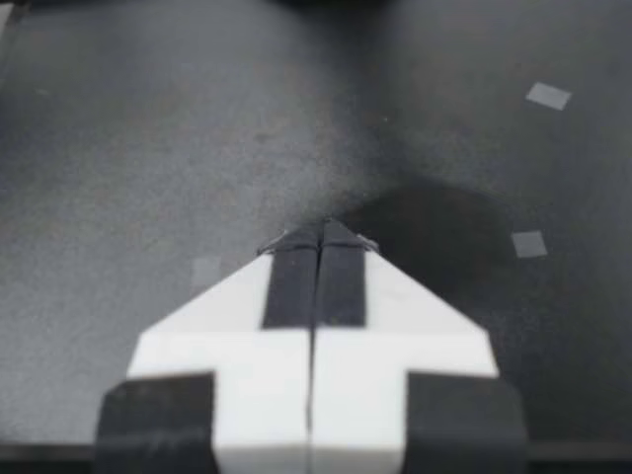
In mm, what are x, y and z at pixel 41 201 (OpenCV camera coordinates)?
(-207, -34, 480)

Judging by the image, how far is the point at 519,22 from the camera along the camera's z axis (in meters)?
0.524

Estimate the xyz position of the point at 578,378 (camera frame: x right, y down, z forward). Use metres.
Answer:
(0.155, 0.077, 0.367)

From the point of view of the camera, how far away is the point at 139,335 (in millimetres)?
416

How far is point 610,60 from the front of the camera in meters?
0.491

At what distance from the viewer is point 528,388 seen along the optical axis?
368 millimetres

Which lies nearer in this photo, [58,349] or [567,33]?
[58,349]

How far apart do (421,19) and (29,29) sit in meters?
0.366

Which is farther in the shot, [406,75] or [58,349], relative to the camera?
[406,75]

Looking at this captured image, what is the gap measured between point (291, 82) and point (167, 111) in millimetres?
105

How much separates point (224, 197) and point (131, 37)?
0.687 feet

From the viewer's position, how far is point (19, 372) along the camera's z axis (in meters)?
0.408

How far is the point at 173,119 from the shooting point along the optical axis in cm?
51.3

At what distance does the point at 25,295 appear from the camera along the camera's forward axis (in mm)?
437

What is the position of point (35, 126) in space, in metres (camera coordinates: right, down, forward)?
(-0.232, -0.100, 0.524)

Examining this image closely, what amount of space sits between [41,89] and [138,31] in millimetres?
101

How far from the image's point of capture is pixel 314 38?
54.4cm

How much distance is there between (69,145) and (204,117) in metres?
0.112

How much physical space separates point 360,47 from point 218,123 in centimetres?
13.7

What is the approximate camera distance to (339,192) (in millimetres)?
458
